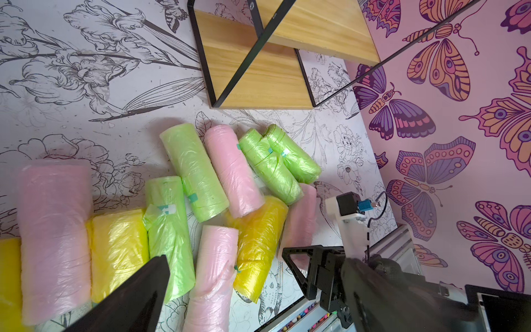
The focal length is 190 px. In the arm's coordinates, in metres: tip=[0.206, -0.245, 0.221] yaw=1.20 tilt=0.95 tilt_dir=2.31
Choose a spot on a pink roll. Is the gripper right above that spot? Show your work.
Pink roll: at (54, 210)
Where the gripper would land: (185, 248)
Offset right in the picture ≈ -0.125 m
Offset up in the picture ≈ 0.035 m
Picture right, in the arm's axes = (cos(yaw), sin(yaw)) = (cos(1.20), sin(1.20)) = (0.362, 0.932)
Picture up, in the arm's axes = (-sin(yaw), cos(yaw)) = (-0.932, 0.362)
Move = offset right × picture right + offset up × picture up = -0.125 × (0.362, 0.932) + 0.035 × (-0.932, 0.362) = (-0.078, -0.104) m
Goal = tip + move = (0.206, -0.245) + (-0.078, -0.104) = (0.128, -0.349) m
Length of the move = √((-0.078)² + (-0.104)²) = 0.130 m
Lined up (within 0.02 m)? 0.130 ≥ 0.02, so no
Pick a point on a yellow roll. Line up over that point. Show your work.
Yellow roll: at (260, 225)
Where the gripper would land: (185, 248)
Offset right in the picture ≈ 0.109 m
Offset up in the picture ≈ 0.028 m
Picture right, in the arm's axes = (cos(yaw), sin(yaw)) = (cos(1.20), sin(1.20)) = (0.362, 0.932)
Picture up, in the arm's axes = (-sin(yaw), cos(yaw)) = (-0.932, 0.362)
Move = offset right × picture right + offset up × picture up = 0.109 × (0.362, 0.932) + 0.028 × (-0.932, 0.362) = (0.013, 0.112) m
Goal = tip + move = (0.206, -0.245) + (0.013, 0.112) = (0.219, -0.133) m
Length of the move = √(0.013² + 0.112²) = 0.113 m
Lined up before moving (within 0.02 m)? 0.113 ≥ 0.02, so no
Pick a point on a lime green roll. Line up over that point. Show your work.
Lime green roll: at (266, 161)
Where the gripper would land: (185, 248)
Offset right in the picture ≈ 0.119 m
Offset up in the picture ≈ 0.125 m
Picture right, in the arm's axes = (cos(yaw), sin(yaw)) = (cos(1.20), sin(1.20)) = (0.362, 0.932)
Picture up, in the arm's axes = (-sin(yaw), cos(yaw)) = (-0.932, 0.362)
Move = offset right × picture right + offset up × picture up = 0.119 × (0.362, 0.932) + 0.125 × (-0.932, 0.362) = (-0.073, 0.156) m
Goal = tip + move = (0.206, -0.245) + (-0.073, 0.156) = (0.133, -0.089) m
Length of the move = √((-0.073)² + 0.156²) = 0.172 m
Lined up before moving (within 0.02 m)? 0.172 ≥ 0.02, so no
